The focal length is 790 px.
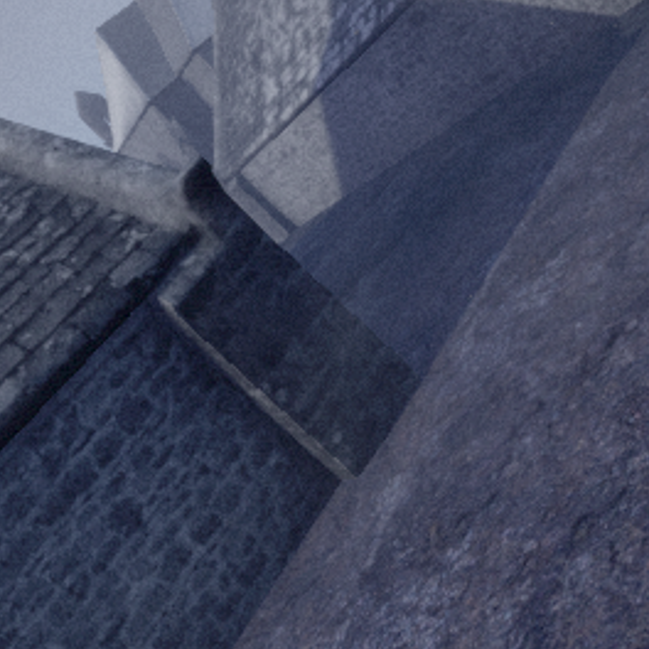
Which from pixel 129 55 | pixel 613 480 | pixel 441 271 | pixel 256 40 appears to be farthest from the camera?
pixel 129 55

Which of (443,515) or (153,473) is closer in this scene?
(443,515)

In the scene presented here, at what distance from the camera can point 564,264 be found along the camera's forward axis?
7695 mm

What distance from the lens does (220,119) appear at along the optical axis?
26.9 meters

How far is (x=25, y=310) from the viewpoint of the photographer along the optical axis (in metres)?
7.83

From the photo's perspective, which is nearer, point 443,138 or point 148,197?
point 148,197

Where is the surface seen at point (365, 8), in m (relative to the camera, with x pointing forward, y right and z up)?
(17.16, 0.94, 7.33)

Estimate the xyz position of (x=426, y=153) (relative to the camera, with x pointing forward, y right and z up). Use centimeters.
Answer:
(1796, 242, 408)

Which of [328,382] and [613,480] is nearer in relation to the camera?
[613,480]

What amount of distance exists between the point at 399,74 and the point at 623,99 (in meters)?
8.79

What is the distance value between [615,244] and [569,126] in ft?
14.0

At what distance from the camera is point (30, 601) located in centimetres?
721

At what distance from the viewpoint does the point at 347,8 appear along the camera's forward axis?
18.0 metres

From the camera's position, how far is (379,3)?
16.5 metres

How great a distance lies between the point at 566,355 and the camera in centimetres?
647

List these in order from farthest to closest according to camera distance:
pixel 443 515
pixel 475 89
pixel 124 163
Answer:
1. pixel 475 89
2. pixel 124 163
3. pixel 443 515

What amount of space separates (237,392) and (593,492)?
3.99 metres

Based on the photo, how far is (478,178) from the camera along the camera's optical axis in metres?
12.7

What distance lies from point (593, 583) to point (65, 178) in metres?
6.73

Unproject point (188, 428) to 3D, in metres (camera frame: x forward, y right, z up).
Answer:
(7.89, -1.26, -0.90)

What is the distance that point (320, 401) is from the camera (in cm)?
808

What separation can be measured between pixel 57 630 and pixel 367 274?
26.4 ft

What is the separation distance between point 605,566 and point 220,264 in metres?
4.56
